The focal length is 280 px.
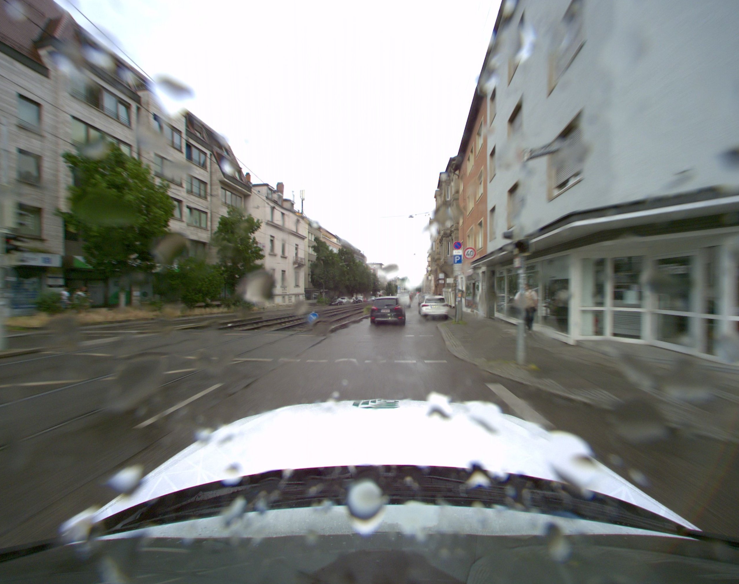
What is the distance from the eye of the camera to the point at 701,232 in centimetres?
485

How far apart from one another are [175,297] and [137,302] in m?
4.08

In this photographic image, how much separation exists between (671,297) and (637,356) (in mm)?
2774

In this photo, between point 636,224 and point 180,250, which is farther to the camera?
point 180,250

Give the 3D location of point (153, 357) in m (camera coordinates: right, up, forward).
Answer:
(-5.65, -1.69, 7.44)

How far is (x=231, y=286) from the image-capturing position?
2877 cm

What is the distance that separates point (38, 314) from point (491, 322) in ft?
86.5

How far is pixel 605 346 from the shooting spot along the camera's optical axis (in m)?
6.19

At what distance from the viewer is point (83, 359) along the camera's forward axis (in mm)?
7341

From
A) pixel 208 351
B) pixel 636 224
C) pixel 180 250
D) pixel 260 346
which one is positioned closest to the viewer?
pixel 636 224

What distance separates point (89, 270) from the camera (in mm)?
19297

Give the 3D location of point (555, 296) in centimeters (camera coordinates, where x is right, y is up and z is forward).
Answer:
(561, -13, 848)

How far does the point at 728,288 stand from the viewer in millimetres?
4784

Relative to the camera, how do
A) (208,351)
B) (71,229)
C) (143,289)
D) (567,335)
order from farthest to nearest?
(143,289)
(71,229)
(208,351)
(567,335)

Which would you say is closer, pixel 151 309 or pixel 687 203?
pixel 687 203

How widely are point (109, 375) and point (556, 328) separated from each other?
10775mm

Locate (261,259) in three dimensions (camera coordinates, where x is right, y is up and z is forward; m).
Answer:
(-11.61, 3.45, 30.62)

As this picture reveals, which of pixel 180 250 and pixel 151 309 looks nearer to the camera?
pixel 151 309

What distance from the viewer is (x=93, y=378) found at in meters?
5.61

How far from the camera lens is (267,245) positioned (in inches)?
1424

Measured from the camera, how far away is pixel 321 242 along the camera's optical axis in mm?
55433

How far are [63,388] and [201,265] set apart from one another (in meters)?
20.8

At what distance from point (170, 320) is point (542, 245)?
22.6 meters
